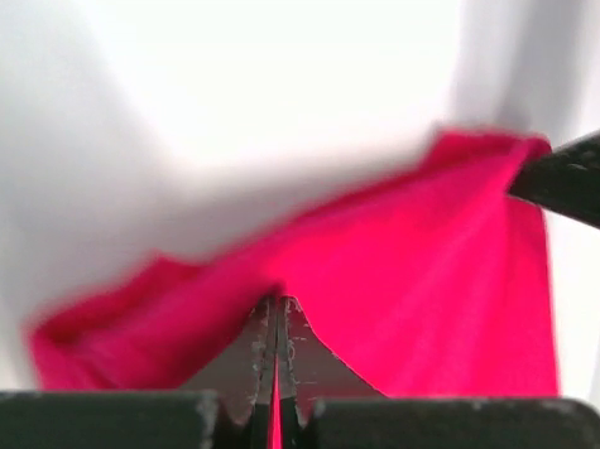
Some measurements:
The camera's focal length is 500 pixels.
Give the depth of the point at <310, 191> relative to the camera. Write numbers in words. One hundred seventy-seven millimetres
Report the point-to-point distance between the point at <310, 191> and the point at <144, 373>. Write numbers in words. Eighty-three millimetres
How much farther off is the point at <509, 140> than the point at <259, 139>? Write numbers in words. Seventy-six millimetres
Measure the straight-line distance from the point at <509, 140> to the cloth near <417, 285>. Write numbers in words. Eighty-five millimetres
How far back from the lens is the cloth near <417, 285>? Write numbers in words. Two hundred eight millimetres
